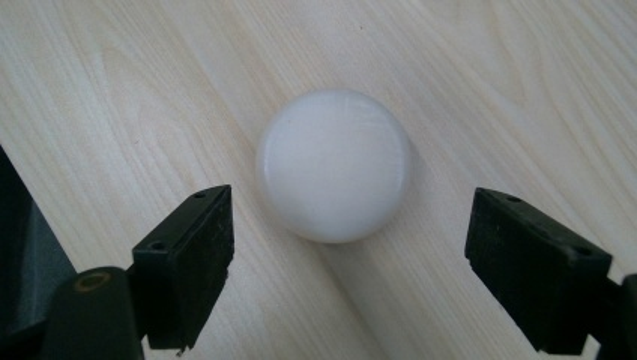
<question>How wide does the hand have to open to take the white ball near (335, 156)? Tell me briefly.</question>
<answer>I'd say 2.4 inches.</answer>
<question>How far from the camera would you say the white ball near (335, 156) is? Tell me briefly.</question>
<answer>About 5.2 inches.</answer>
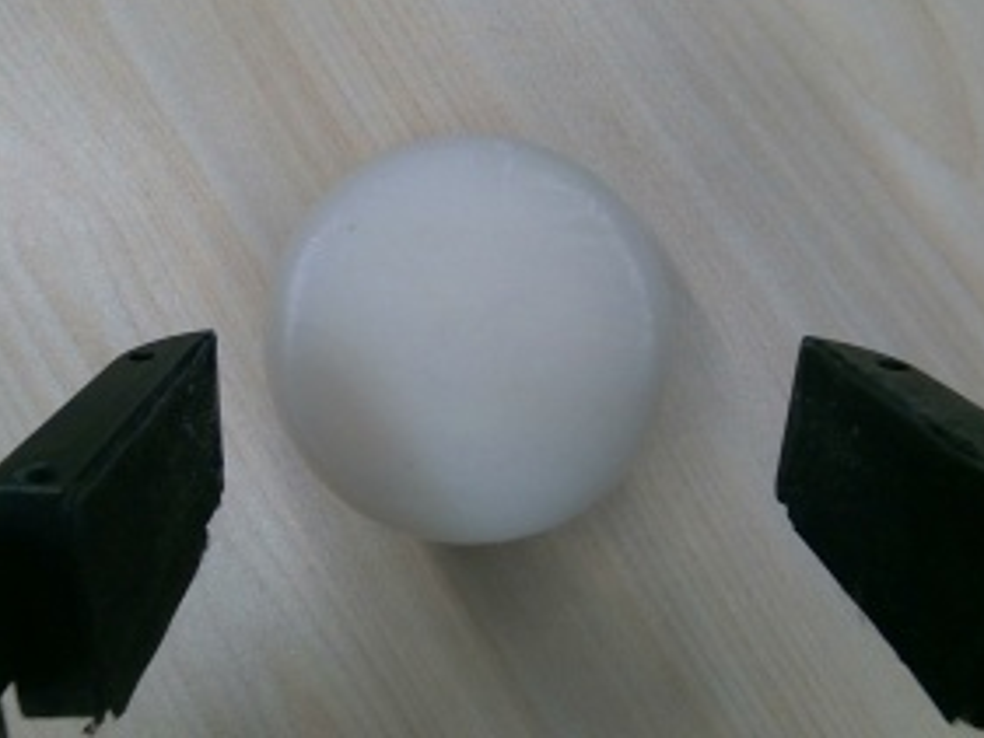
<question>How far from the camera would you say the white ball near (470, 341) is? Tell me briefly.</question>
<answer>About 4.5 inches.</answer>
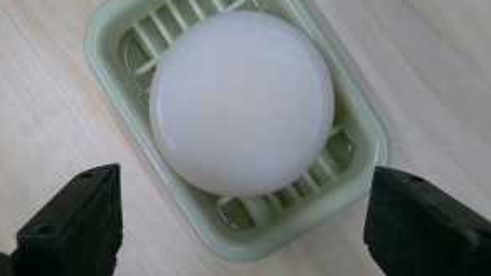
<question>How far from the camera would you say the white ball near (241, 88) is? Tell me briefly.</question>
<answer>About 4.7 inches.</answer>
